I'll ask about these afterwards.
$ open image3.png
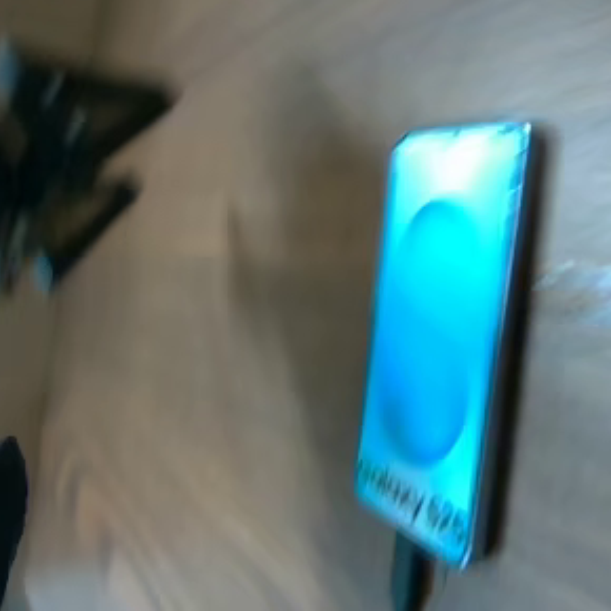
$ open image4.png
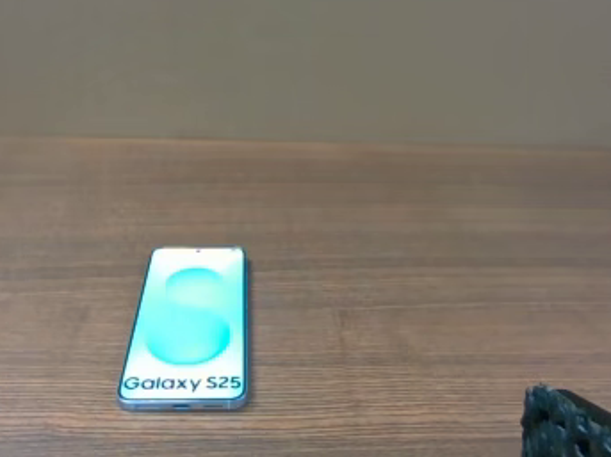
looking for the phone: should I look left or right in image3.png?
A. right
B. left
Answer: A
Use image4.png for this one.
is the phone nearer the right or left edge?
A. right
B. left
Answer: B
